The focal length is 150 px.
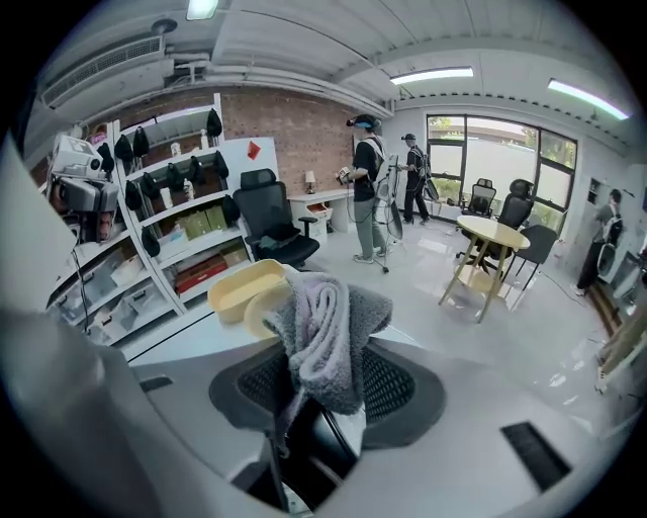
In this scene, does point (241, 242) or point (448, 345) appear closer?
point (448, 345)

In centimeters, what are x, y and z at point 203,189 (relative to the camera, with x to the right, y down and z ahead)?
(-153.8, -89.2, 150.4)

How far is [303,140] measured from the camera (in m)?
2.24

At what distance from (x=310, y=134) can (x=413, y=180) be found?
220.0 centimetres

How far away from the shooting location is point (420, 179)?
259.2 cm

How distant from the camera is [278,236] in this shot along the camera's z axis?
147.4 centimetres

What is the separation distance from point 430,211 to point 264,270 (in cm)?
440.2

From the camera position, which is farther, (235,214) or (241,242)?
(241,242)

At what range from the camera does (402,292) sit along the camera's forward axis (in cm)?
142.8

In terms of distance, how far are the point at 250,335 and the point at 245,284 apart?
15.4cm

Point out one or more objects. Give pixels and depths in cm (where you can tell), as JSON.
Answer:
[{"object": "bunched-up grey cloth", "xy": [326, 328]}, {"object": "black office chair", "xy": [265, 218], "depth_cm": 145.0}, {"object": "round table", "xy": [492, 234]}]

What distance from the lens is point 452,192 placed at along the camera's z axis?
297.8cm

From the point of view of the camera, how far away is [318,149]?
98.00 inches

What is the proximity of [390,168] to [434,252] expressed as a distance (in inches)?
58.47

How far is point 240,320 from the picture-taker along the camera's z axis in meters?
0.27

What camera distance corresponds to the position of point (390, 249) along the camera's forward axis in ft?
7.22

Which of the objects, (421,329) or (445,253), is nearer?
(421,329)

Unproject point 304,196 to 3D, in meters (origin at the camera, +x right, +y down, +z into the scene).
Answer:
(-0.360, -1.058, 2.395)
